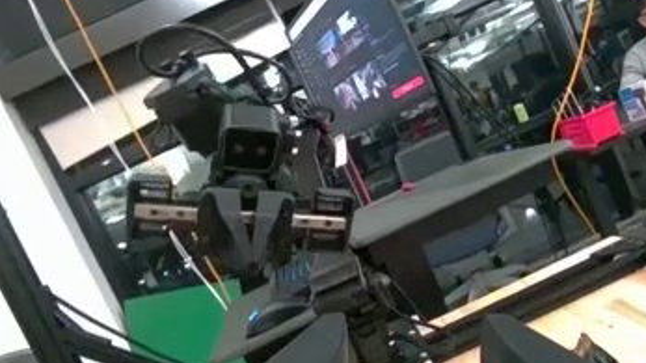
What's the camera depth reading for the surface at (421, 304)?
=> The depth is 3.6 feet.
the depth at the surface at (108, 198)?
=> Its depth is about 12.8 feet.
What is the depth value of the surface at (174, 309)?
=> The depth is 12.3 feet.
Find the distance between the surface at (522, 228) and the camera.
=> 11.1 feet or so.
What's the range from the camera to the surface at (26, 121)?
=> That's 12.7 feet.
how far apart the surface at (108, 198) and the surface at (174, 309)
=> It's about 2.7 feet.
